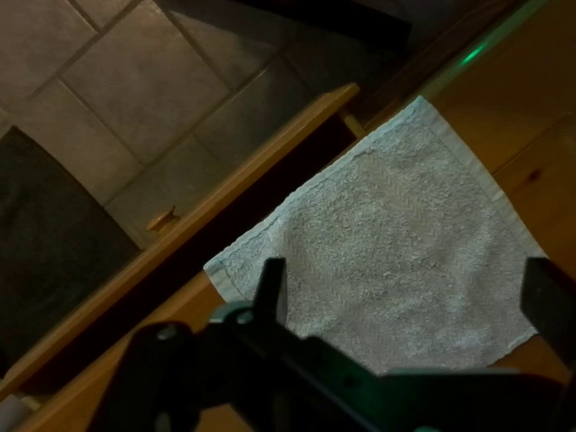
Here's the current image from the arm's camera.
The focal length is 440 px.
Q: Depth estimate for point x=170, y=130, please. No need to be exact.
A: About 1.3 m.
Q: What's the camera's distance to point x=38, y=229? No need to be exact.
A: About 1.3 m.
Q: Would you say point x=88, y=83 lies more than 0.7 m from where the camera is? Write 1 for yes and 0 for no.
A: 1
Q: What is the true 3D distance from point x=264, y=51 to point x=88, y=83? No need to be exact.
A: About 0.5 m.
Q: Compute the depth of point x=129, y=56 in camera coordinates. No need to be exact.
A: About 1.2 m.
